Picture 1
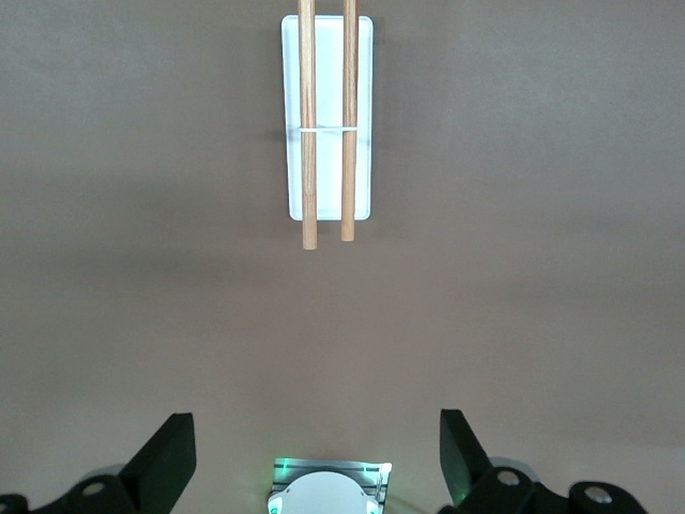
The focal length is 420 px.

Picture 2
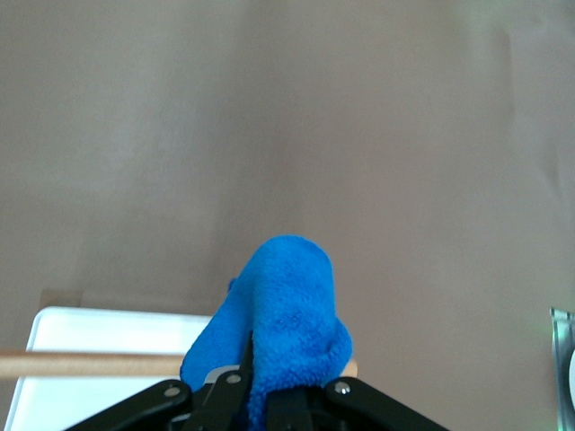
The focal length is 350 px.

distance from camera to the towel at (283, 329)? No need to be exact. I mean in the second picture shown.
About 12 cm.
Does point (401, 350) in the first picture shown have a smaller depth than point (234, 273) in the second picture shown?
No.
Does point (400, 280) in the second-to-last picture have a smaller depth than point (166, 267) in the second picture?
No.
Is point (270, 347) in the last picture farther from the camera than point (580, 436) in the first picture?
No.
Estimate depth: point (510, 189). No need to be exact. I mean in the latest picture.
About 57 cm.
